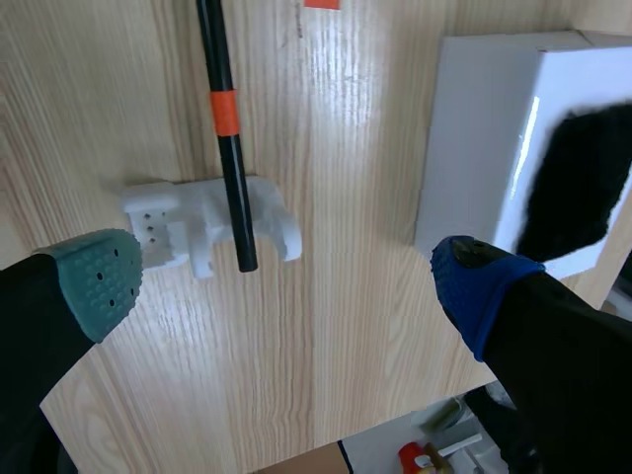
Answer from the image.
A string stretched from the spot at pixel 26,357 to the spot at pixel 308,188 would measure 19 centimetres.
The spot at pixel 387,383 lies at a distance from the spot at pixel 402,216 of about 20 centimetres.
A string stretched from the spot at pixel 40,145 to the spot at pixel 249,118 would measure 10 centimetres.
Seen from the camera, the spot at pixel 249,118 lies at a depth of 22 centimetres.
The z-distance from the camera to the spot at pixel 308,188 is 25 centimetres.
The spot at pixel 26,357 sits 8 centimetres from the camera.
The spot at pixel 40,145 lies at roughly 18 centimetres from the camera.
